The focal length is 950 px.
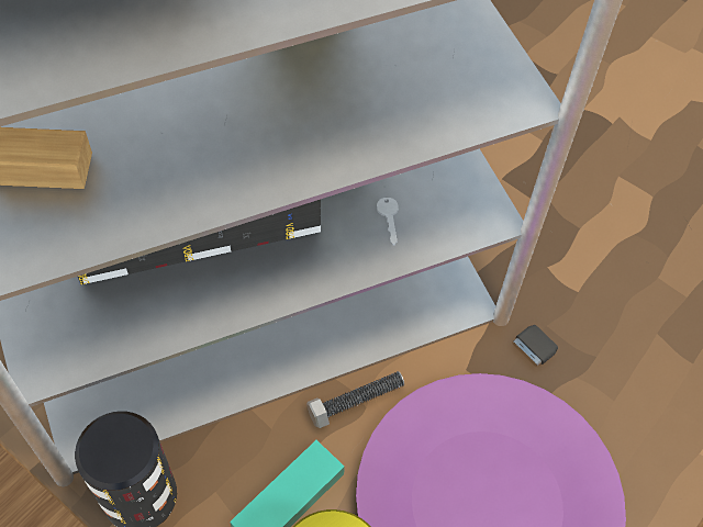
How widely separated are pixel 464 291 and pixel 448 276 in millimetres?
23

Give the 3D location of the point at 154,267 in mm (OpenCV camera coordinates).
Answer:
(-164, 3, 796)

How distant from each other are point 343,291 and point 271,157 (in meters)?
0.16

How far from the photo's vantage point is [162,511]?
82.3cm

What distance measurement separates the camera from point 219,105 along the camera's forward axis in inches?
27.34

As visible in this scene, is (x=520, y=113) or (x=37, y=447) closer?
(x=520, y=113)

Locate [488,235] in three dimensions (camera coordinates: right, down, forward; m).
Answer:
(0.118, -0.024, 0.826)

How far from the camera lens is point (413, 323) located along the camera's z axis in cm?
95.3

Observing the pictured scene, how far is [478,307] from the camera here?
964 mm

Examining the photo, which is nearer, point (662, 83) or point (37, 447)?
point (37, 447)

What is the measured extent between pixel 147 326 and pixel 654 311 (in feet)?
1.69

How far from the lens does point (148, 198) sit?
649 millimetres

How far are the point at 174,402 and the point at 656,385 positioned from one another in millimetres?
465

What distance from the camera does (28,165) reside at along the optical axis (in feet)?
2.07

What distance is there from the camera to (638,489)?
87.5 centimetres

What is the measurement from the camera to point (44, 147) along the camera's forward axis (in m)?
0.64

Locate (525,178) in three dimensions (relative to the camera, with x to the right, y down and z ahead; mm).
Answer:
(193, -94, 1059)

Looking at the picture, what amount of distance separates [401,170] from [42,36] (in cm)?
26.1

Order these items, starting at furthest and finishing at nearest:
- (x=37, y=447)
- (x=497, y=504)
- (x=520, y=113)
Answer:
(x=497, y=504)
(x=37, y=447)
(x=520, y=113)

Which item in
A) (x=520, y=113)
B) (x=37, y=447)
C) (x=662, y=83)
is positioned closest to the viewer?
(x=520, y=113)

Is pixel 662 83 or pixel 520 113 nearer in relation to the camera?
pixel 520 113

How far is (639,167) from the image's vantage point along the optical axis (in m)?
1.07

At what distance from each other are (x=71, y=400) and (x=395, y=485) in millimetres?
314
